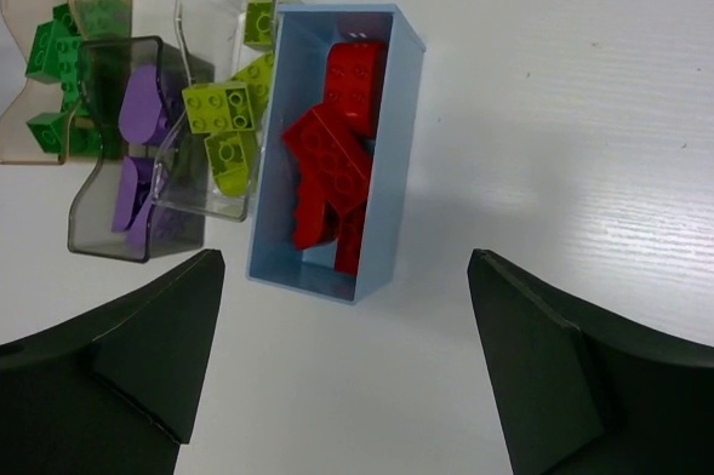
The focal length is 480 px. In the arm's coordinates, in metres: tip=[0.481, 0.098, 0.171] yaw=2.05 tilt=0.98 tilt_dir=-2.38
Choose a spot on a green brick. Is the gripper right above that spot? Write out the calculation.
Green brick: at (43, 69)
Where the gripper would land: (452, 238)
Offset right in the picture: about -0.322 m
Offset up in the picture: about 0.137 m
Picture right, in the arm's axes = (cos(yaw), sin(yaw)) = (cos(2.05), sin(2.05)) = (-0.461, 0.887)
Picture up, in the arm's axes = (-sin(yaw), cos(yaw)) = (-0.887, -0.461)
Move = offset right * picture right + offset up * picture up = -0.322 * (-0.461, 0.887) + 0.137 * (-0.887, -0.461) = (0.027, -0.349) m
Target = tip + move = (0.481, 0.098) + (0.027, -0.349) = (0.508, -0.251) m
Distance to move = sqrt(0.027^2 + (-0.349)^2) = 0.350 m
Lined up (within 0.02 m)? 0.350 >= 0.02, so no
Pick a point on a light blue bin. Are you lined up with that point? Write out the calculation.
Light blue bin: at (312, 27)
Where the gripper would land: (452, 238)
Offset right in the picture: about -0.076 m
Offset up in the picture: about 0.134 m
Picture right, in the arm's axes = (cos(yaw), sin(yaw)) = (cos(2.05), sin(2.05)) = (-0.461, 0.887)
Picture up, in the arm's axes = (-sin(yaw), cos(yaw)) = (-0.887, -0.461)
Move = offset right * picture right + offset up * picture up = -0.076 * (-0.461, 0.887) + 0.134 * (-0.887, -0.461) = (-0.084, -0.129) m
Target = tip + move = (0.481, 0.098) + (-0.084, -0.129) = (0.397, -0.031) m
Distance to move = sqrt((-0.084)^2 + (-0.129)^2) = 0.154 m
Lined up (within 0.02 m)? 0.154 >= 0.02, so no
